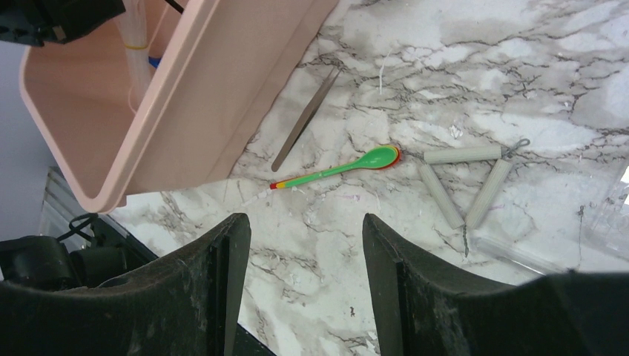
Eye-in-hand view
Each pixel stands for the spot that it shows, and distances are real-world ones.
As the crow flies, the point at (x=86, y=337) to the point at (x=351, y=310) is 276 mm.
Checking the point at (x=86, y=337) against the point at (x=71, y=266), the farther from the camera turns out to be the point at (x=71, y=266).
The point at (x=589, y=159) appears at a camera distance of 213 mm.
